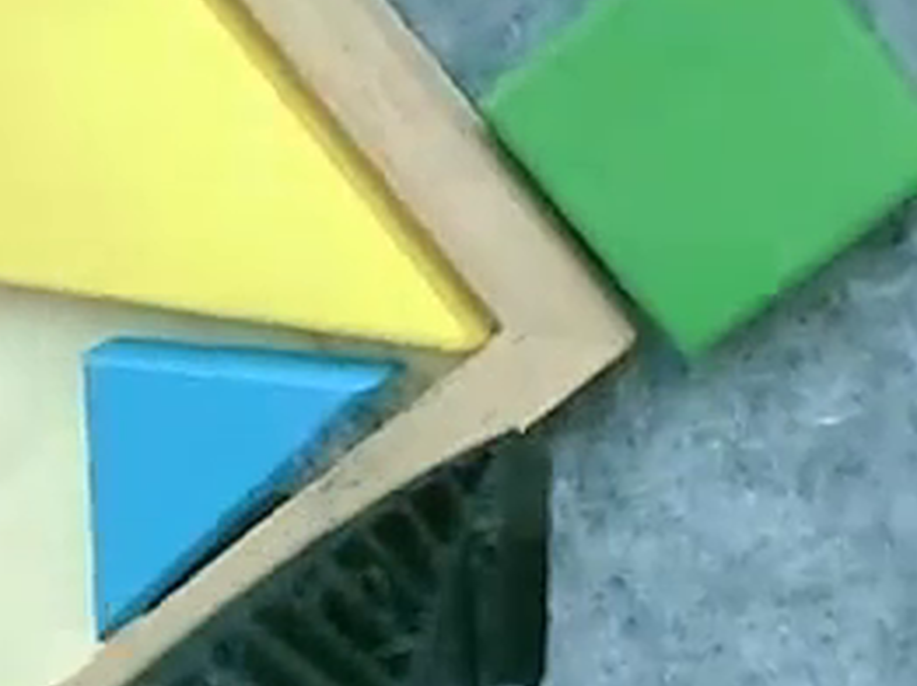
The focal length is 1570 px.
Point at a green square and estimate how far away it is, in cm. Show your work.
Position in the image: (715, 117)
Endpoints: (584, 240), (854, 12)
Apparent size = √((854 - 584)² + (240 - 12)²) = 353 px
True size ≈ 3.6 cm
Depth = focal length × true size / apparent size = 1570 × 3.6 / 353 = 16.0 cm
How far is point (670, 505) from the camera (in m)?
0.175
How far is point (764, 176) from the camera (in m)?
0.158
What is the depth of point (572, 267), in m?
0.165
